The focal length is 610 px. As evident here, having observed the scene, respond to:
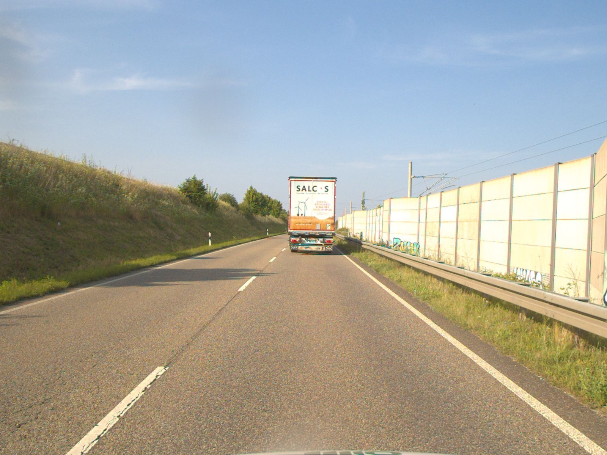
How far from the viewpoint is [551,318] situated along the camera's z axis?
7.73 metres

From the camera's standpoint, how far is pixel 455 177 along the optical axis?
57.0 metres

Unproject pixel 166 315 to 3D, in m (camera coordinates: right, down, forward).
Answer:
(-2.34, 1.43, 10.55)

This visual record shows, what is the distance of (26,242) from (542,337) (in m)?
18.5

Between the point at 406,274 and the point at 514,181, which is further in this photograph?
the point at 514,181

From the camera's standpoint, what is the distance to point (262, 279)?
57.8 ft

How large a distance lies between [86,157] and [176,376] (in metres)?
39.7

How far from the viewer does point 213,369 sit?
664cm

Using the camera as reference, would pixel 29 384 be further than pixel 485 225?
No

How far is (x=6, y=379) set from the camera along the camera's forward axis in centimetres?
609

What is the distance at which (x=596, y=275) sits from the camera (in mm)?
18400

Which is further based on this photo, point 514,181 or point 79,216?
point 79,216

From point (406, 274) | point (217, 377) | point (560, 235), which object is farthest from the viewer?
point (560, 235)

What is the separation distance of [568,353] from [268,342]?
12.2 feet

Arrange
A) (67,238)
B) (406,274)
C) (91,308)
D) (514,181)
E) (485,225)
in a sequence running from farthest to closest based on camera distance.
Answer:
1. (485,225)
2. (514,181)
3. (67,238)
4. (406,274)
5. (91,308)

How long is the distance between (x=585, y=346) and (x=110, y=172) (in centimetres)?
4308

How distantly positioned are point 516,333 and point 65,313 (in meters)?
7.52

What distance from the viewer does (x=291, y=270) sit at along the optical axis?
69.9ft

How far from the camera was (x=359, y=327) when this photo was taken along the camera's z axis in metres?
9.56

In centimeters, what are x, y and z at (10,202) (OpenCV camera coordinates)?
(-1085, -88, 2302)

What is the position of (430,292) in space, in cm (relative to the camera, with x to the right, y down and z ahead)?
(283, 139, 1358)

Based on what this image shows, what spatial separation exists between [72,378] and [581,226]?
18928mm

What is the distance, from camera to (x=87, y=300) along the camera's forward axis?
1272 centimetres
